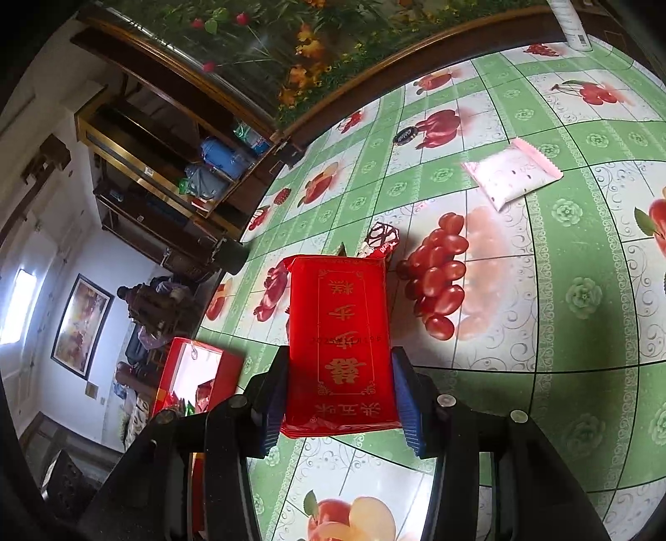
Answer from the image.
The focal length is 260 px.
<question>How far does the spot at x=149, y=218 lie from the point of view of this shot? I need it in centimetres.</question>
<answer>294.7 cm.</answer>
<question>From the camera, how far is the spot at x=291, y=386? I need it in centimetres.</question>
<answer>10.5 cm.</answer>
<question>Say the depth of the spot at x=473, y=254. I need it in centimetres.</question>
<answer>14.7 cm.</answer>
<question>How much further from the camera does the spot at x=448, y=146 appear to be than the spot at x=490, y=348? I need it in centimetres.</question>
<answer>9.9 cm.</answer>
